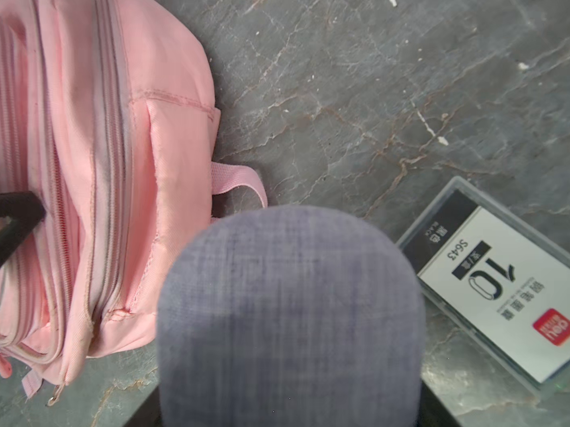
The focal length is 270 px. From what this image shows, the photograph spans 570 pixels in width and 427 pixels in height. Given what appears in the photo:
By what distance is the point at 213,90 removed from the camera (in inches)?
8.06

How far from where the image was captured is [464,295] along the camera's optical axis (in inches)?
5.40

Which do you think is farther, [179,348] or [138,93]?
[138,93]

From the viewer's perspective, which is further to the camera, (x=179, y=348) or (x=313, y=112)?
(x=313, y=112)

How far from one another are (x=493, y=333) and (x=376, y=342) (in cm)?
11.6

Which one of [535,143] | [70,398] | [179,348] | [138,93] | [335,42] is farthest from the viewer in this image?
[70,398]

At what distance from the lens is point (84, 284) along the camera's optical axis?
16.1 cm

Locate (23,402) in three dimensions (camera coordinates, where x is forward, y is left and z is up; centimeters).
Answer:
(34.1, 32.7, -22.1)

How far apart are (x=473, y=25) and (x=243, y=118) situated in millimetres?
153

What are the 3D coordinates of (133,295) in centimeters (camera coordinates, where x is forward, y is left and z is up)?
(17.5, 9.7, -5.0)

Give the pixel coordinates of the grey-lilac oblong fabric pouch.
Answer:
(287,327)

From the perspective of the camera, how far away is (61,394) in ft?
0.981

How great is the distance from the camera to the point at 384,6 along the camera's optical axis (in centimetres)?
16.7

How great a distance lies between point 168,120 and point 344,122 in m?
0.111

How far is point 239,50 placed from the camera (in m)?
0.214

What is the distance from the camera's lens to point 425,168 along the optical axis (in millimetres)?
154

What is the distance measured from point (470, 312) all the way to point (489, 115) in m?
0.097

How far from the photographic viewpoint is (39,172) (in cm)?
17.1
